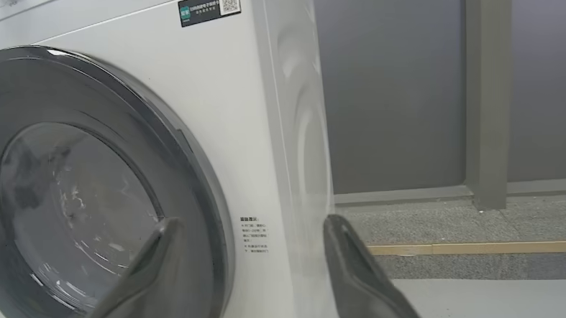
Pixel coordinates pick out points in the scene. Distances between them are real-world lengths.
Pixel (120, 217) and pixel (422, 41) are 1167 millimeters apart.
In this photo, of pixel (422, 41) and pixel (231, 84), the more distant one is pixel (422, 41).
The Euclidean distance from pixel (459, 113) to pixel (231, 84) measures 1144 millimeters.
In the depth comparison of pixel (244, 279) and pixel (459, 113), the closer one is pixel (244, 279).
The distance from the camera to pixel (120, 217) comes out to 500 millimeters.
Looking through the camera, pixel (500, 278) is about 1064 millimeters away.
